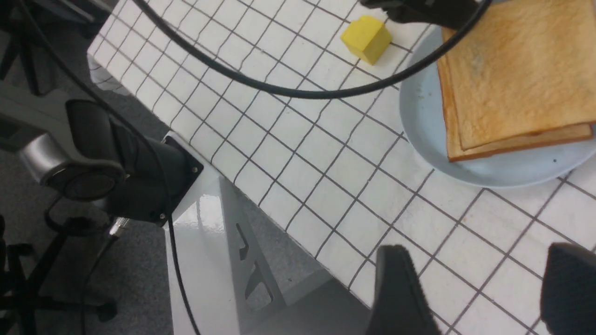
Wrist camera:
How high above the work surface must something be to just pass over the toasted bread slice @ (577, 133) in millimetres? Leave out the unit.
19
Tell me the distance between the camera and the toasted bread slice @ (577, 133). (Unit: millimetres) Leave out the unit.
349
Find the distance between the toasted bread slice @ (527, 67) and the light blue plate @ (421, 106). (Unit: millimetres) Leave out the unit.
107
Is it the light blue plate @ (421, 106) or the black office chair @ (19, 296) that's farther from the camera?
black office chair
